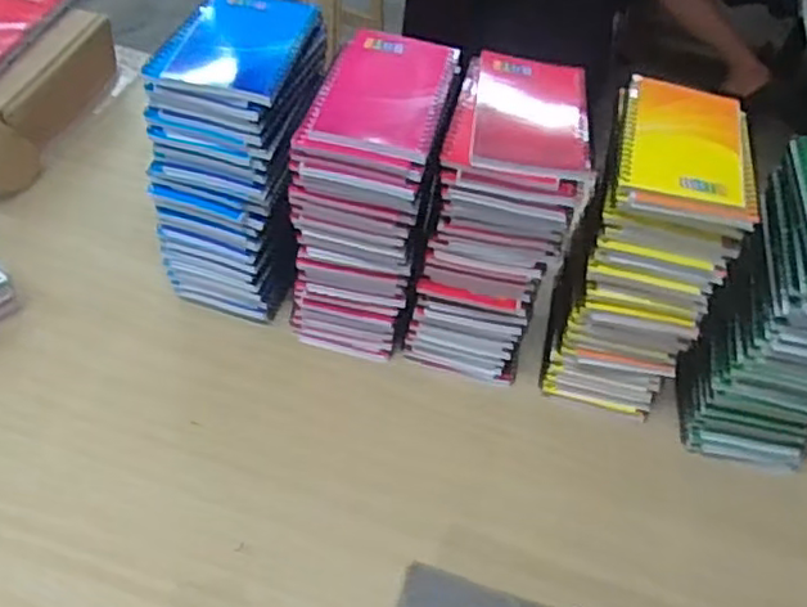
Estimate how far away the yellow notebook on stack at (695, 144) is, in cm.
56.6
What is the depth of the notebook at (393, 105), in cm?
57.4
